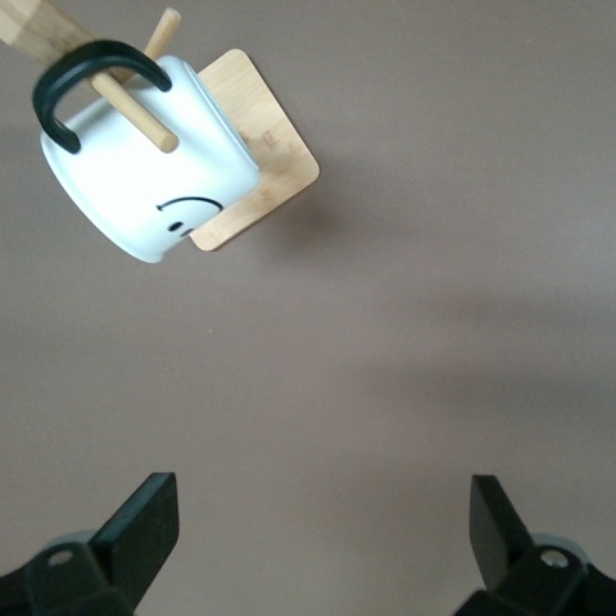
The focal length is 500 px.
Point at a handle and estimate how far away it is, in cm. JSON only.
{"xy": [96, 57], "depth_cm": 22.0}
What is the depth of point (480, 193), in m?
0.54
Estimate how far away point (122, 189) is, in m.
0.26
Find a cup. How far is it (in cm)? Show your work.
Location: (144, 195)
Edge pixels: (68, 191), (205, 88)
Size in the image = sqrt((205 - 68)**2 + (191 - 88)**2) = 171 px
Real size ~ 9.0 cm
Distance from the camera = focal length * real size / size in the image = 500 * 9.0 / 171 = 26.3 cm
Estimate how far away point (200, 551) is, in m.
0.60
